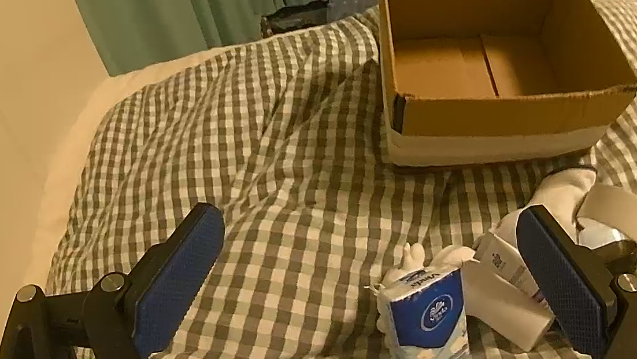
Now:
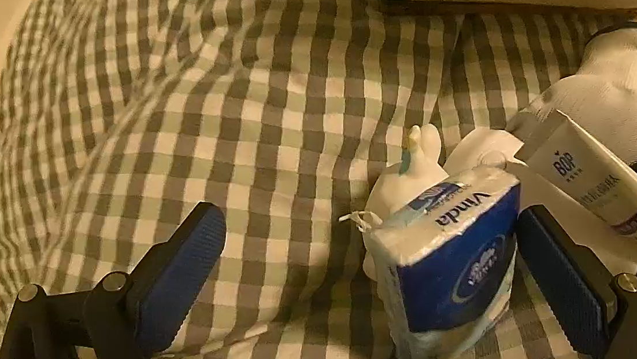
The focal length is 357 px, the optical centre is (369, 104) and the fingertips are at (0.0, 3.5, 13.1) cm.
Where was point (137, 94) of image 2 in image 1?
[227, 214]
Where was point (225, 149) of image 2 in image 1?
[296, 254]
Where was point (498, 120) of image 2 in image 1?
[468, 241]
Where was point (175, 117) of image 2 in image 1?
[265, 234]
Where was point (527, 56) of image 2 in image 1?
[492, 197]
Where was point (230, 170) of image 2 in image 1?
[299, 266]
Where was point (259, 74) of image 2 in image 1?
[317, 212]
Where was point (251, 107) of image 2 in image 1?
[312, 232]
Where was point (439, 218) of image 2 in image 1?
[413, 284]
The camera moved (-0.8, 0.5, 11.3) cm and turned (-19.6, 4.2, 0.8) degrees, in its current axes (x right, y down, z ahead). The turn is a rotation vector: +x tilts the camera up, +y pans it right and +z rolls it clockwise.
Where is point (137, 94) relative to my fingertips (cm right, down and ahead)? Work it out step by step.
Same point in image 1: (227, 214)
Lens distortion: too large to triangulate
Estimated depth ≈ 19.1 cm
Right of the camera ≈ -14.7 cm
Down from the camera ≈ -0.7 cm
From the fingertips = (right, down, depth) - fingertips = (-14.7, -0.7, 19.1) - (0.0, 3.5, 13.1) = (-14.7, -4.2, 6.0) cm
Between the fingers? no
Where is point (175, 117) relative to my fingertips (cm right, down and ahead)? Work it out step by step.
Same point in image 1: (265, 234)
Lens distortion: too large to triangulate
Estimated depth ≈ 14.0 cm
Right of the camera ≈ -8.5 cm
Down from the camera ≈ 0.6 cm
From the fingertips = (right, down, depth) - fingertips = (-8.5, 0.6, 14.0) - (0.0, 3.5, 13.1) = (-8.5, -2.9, 0.9) cm
Between the fingers? no
